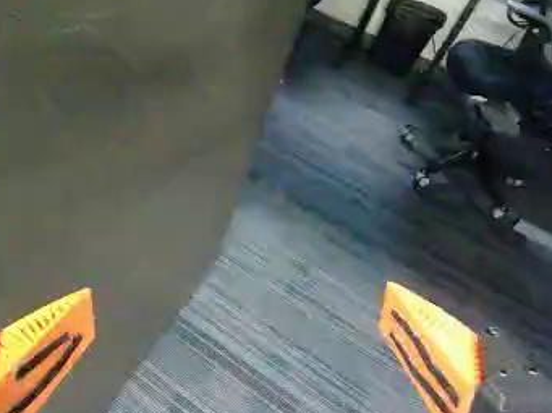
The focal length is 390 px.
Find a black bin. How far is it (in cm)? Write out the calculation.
Position in the image: (411, 23)
Edges: (380, 27), (425, 45)
Size in the image = √((425 - 380)² + (45 - 27)²) = 48 px
Real size ≈ 31.1 cm
Distance = focal length × real size / size in the image = 390 × 31.1 / 48 = 252.7 cm
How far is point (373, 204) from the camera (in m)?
1.629
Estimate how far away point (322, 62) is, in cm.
248.0
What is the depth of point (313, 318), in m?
1.202
